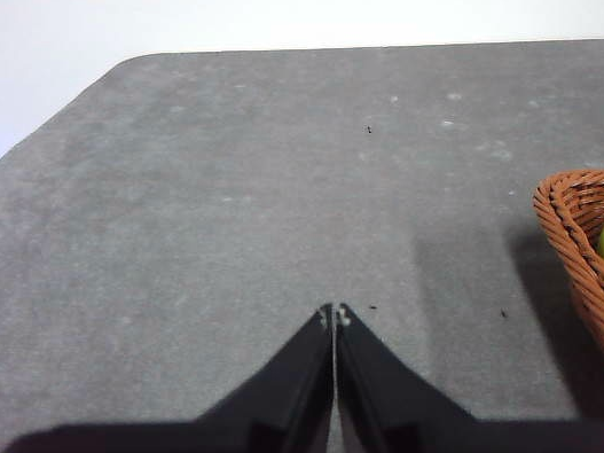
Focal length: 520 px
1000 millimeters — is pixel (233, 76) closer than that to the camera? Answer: yes
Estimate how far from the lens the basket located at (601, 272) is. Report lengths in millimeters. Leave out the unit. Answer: 213
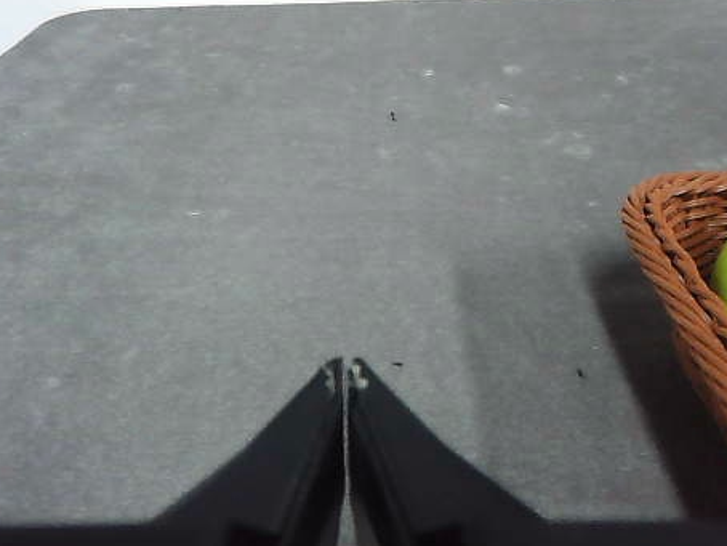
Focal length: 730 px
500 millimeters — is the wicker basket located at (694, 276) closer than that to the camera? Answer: yes
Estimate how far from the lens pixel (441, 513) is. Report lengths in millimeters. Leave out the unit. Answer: 82
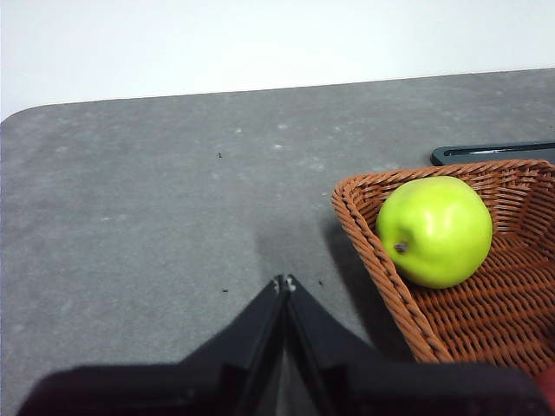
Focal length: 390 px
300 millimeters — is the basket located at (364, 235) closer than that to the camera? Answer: yes
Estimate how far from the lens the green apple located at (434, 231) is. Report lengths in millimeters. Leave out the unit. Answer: 237
